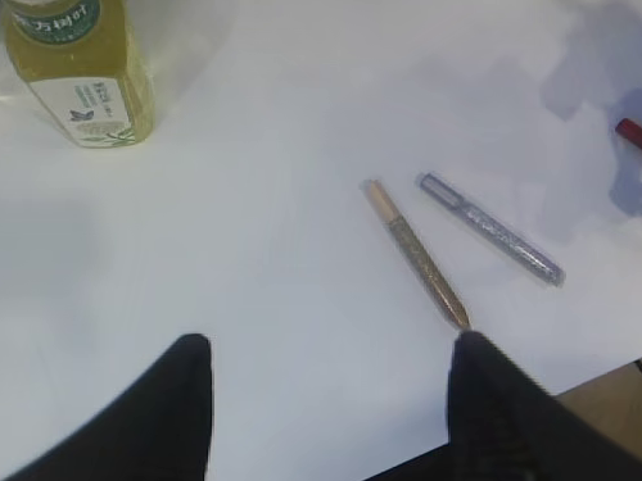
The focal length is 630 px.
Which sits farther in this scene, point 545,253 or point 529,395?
point 545,253

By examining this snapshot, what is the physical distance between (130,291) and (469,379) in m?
0.36

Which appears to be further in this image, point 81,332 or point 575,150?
point 575,150

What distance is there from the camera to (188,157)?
0.46 m

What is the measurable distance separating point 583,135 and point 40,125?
41.1 cm

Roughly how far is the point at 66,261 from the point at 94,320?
45 mm

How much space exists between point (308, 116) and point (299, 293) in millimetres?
133

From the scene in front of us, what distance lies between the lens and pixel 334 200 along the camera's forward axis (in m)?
0.47

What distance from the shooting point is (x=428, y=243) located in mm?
472

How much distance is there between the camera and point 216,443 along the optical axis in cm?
42.9

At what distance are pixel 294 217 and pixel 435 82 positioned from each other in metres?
0.16

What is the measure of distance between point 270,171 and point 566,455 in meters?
0.40

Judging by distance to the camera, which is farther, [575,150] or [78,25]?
[575,150]

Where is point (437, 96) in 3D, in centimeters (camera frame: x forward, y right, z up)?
(49.0, 9.1, 11.3)

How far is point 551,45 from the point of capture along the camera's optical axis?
1.679ft

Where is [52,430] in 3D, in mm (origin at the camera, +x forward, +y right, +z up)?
(415, -173, -122)

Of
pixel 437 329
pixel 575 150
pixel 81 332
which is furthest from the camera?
pixel 575 150

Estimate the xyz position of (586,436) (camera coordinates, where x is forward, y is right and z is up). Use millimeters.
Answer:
(85, 35, -26)

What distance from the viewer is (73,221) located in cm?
43.6

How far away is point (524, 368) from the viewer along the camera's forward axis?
1.537ft

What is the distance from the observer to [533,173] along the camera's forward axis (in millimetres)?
492

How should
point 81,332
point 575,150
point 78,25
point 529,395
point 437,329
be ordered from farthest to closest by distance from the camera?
point 575,150, point 437,329, point 81,332, point 78,25, point 529,395

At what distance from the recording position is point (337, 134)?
0.47m
